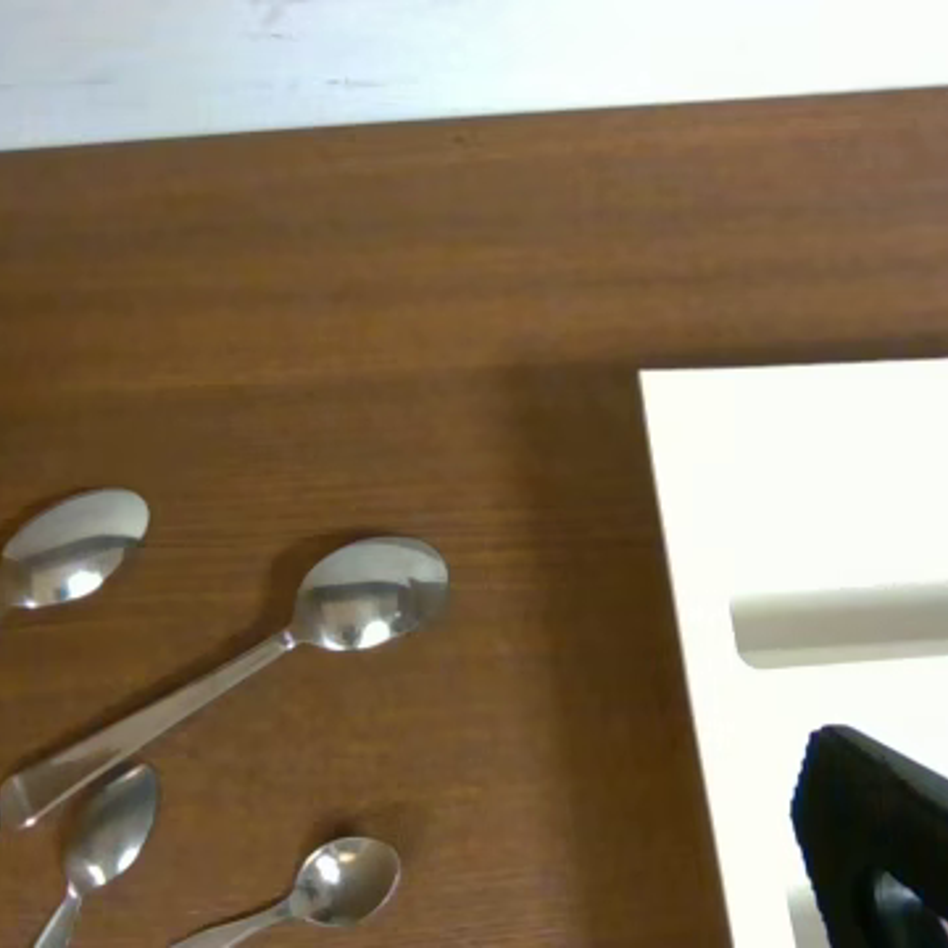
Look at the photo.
If I wanted my jaws lined up with the shiny metal spoon near (x=67, y=551), how far would I slide sideways? Reply in plain English.
Roughly 0.133 m to the left for the shiny metal spoon near (x=67, y=551).

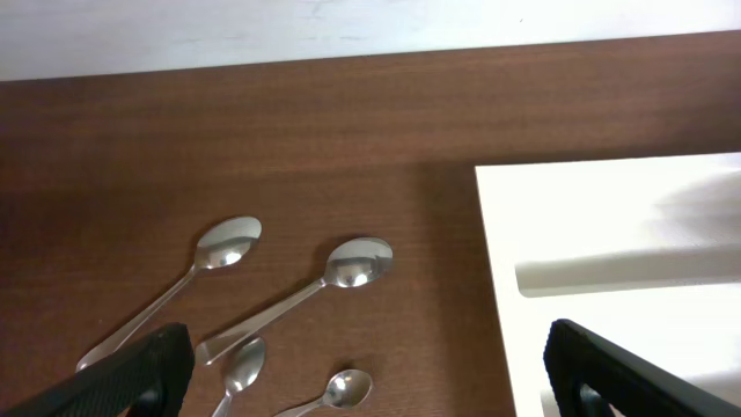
If I wanted my jaws lined up with the shiny metal spoon near (x=227, y=241), how far would I slide sideways? Reply in plain English.
Roughly 0.132 m to the left for the shiny metal spoon near (x=227, y=241).

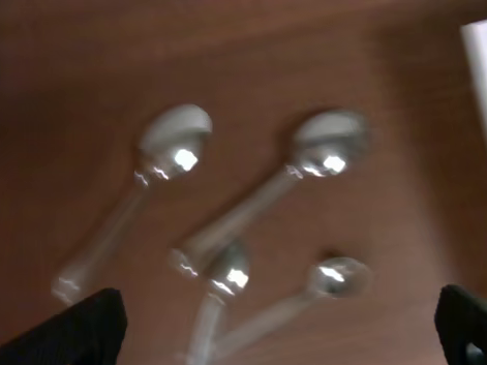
If I wanted my jaws lined up with the shiny metal spoon near (x=171, y=146), how far would I slide sideways? Reply in plain English.
Roughly 0.089 m to the left for the shiny metal spoon near (x=171, y=146).

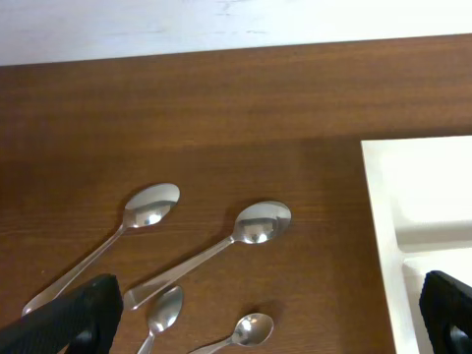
If I wanted my jaws lined up with the shiny metal spoon near (x=166, y=310), how far would I slide sideways? Reply in plain English.
Roughly 0.102 m to the left for the shiny metal spoon near (x=166, y=310).

